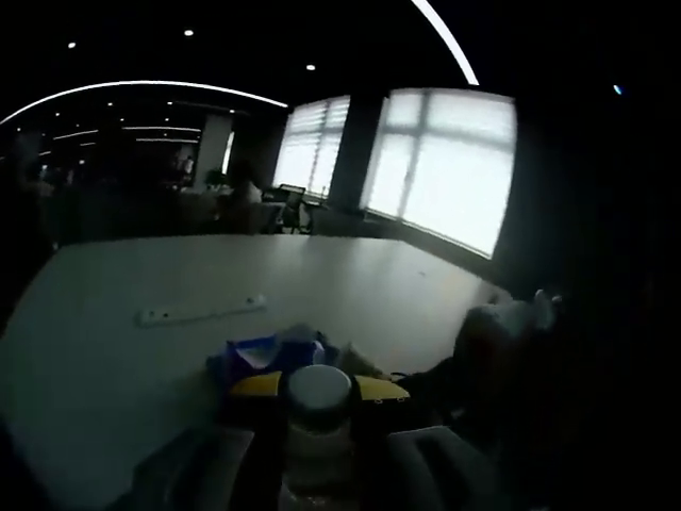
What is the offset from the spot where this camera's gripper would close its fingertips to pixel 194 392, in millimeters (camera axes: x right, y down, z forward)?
(-190, 124, 114)

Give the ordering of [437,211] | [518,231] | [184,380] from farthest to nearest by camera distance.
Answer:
1. [437,211]
2. [518,231]
3. [184,380]

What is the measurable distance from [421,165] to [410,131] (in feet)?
1.54

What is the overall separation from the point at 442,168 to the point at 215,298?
232.5 cm

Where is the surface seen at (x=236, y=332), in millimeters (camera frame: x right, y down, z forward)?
(-174, 118, 377)

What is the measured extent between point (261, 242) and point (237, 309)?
45.9 cm

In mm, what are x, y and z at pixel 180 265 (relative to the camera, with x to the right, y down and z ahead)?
(-438, -7, 550)

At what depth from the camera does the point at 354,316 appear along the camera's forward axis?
1.649 feet

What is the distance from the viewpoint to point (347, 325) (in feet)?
1.54

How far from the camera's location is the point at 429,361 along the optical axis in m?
0.39

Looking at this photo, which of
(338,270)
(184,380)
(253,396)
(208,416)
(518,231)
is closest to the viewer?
(253,396)

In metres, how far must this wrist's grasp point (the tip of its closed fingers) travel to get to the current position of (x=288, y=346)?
0.18

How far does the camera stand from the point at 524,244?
1.37m

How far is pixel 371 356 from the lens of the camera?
0.39m

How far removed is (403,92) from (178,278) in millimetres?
2993

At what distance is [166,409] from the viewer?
194mm

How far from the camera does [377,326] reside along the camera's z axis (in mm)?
483

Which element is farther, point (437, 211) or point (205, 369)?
point (437, 211)

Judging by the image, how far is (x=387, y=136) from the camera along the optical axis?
240.7cm

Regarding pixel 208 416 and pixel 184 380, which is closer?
pixel 208 416

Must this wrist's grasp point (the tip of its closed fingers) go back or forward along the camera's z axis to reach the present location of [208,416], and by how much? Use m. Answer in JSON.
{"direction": "forward", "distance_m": 0.087}

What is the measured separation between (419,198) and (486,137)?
1.03 metres

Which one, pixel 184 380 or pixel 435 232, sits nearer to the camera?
pixel 184 380

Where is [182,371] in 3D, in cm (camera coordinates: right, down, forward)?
(-22.6, 15.6, 26.2)

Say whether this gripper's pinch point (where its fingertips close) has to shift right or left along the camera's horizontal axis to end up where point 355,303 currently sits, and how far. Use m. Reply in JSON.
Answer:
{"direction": "right", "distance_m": 0.064}

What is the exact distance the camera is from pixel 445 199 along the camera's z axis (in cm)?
199.6

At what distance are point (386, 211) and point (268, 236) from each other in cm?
200.2
